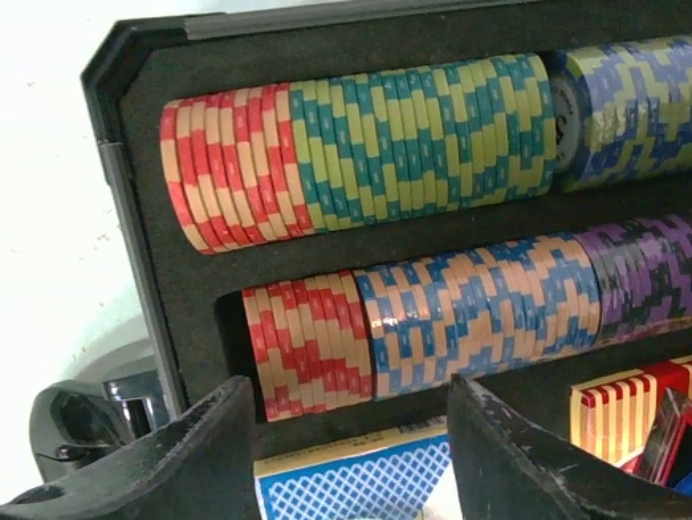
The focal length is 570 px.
- the case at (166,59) sideways distance from gripper: 45 mm left.
- the case ahead of fingertips along the gripper's pointing direction: 55 mm.
